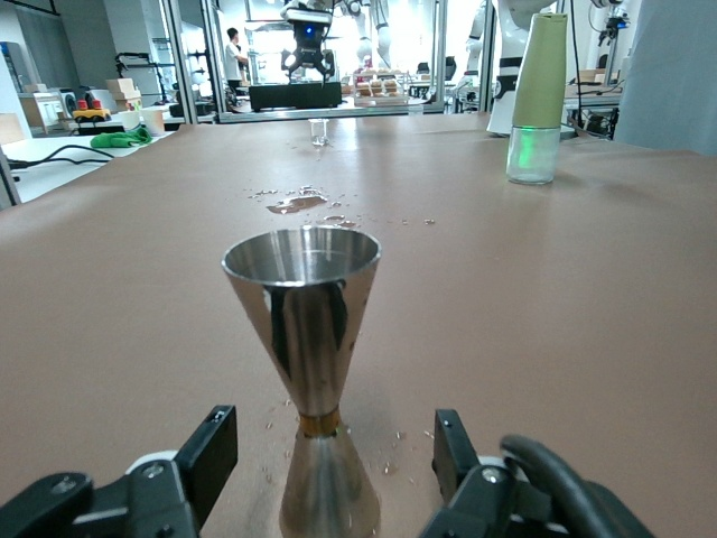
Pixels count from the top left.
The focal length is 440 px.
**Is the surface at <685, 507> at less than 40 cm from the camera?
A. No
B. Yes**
B

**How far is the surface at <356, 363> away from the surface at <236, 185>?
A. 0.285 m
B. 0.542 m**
B

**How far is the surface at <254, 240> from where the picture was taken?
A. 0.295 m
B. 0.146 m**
B

